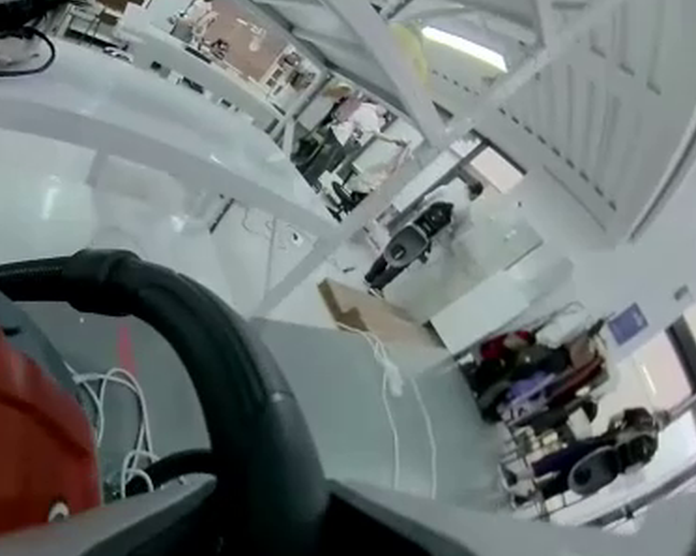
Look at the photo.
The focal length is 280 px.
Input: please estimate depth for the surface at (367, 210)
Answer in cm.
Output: 79.9 cm
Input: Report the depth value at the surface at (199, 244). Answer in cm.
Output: 105.3 cm
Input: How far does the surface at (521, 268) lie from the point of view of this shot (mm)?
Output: 3255 mm
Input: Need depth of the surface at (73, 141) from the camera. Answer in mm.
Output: 287 mm
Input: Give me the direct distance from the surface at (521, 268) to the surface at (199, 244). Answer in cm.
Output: 339.8 cm
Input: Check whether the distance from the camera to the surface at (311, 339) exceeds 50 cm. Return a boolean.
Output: true
